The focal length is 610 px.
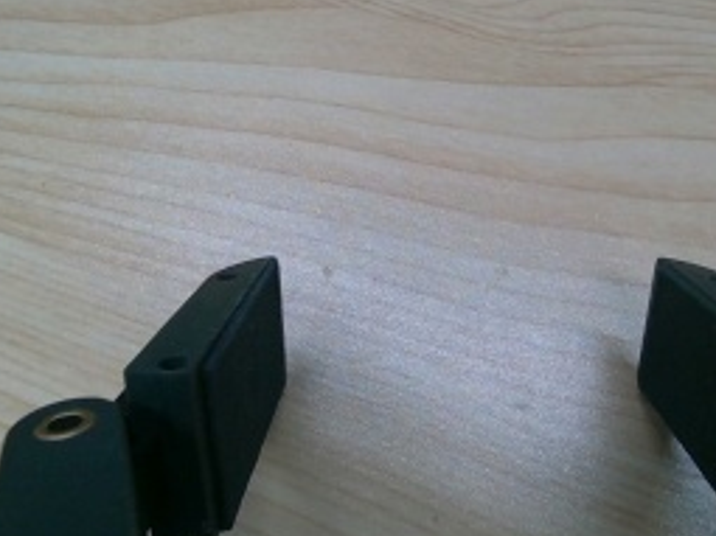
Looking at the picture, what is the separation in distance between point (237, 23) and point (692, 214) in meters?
0.114

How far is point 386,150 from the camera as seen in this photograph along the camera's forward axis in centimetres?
13.0

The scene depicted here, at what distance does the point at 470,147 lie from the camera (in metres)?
0.129

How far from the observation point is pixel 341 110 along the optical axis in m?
0.137

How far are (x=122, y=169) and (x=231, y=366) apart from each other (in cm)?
7.7

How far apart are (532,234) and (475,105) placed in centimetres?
3.5

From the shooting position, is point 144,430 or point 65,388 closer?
point 144,430

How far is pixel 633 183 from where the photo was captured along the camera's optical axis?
0.121 metres

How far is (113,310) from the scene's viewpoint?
11.7cm

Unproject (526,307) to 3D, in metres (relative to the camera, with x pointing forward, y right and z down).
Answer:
(0.110, 0.031, 0.007)

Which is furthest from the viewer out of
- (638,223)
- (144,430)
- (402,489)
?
(638,223)

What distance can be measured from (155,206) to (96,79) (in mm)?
41

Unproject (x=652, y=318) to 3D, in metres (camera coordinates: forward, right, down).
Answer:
(0.086, 0.043, 0.007)

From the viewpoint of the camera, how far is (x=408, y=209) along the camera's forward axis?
0.402 ft

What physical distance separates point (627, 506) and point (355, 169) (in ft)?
0.265

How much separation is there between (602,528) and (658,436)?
18mm

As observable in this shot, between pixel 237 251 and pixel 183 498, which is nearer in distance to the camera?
pixel 183 498

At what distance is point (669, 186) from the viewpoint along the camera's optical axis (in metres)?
0.120

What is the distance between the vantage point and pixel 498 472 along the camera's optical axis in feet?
0.316

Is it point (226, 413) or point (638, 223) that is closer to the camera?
point (226, 413)

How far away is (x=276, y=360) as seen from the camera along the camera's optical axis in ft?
0.320

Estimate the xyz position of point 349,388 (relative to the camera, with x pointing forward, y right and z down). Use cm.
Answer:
(10.5, -0.1, 2.1)

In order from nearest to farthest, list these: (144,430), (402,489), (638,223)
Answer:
(144,430) < (402,489) < (638,223)
